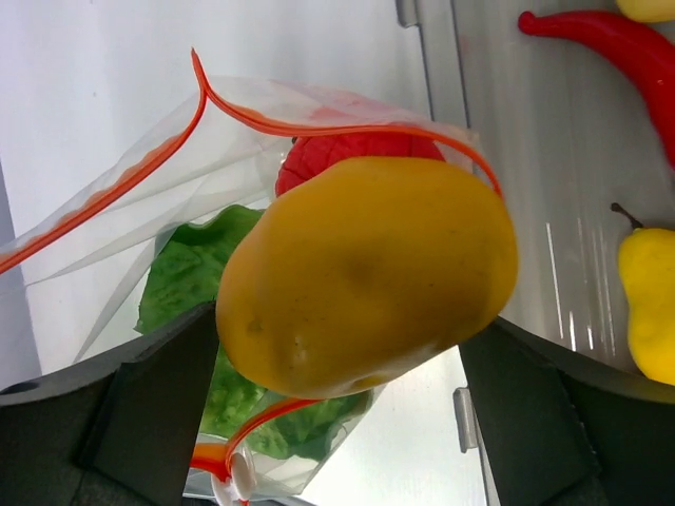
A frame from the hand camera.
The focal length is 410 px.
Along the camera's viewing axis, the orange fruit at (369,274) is 10.0 cm out.
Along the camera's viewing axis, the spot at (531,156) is 25.7 cm out.
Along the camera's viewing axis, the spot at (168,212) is 42.8 cm out.
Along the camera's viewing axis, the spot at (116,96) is 43.6 cm out.
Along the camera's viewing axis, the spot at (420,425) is 33.3 cm out.
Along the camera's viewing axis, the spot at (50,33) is 47.2 cm out.
